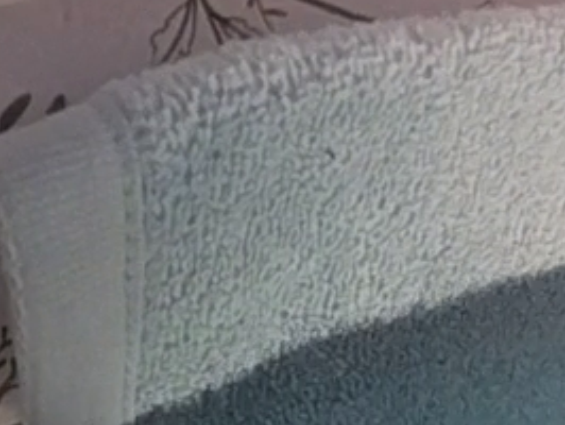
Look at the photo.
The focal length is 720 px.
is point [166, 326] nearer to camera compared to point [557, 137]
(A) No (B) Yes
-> (B)
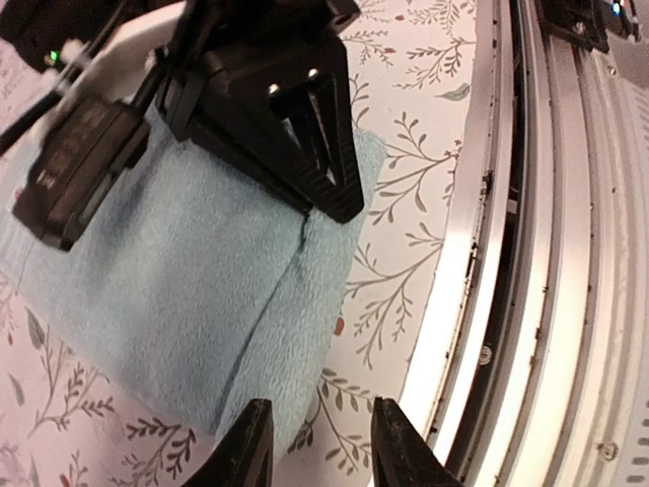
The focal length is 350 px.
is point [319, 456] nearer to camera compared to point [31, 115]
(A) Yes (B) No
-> (B)
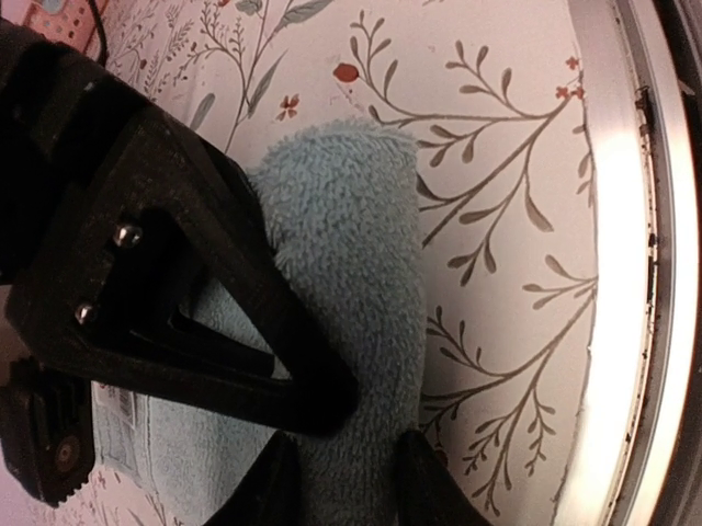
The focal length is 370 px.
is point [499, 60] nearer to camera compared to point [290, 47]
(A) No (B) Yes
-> (B)
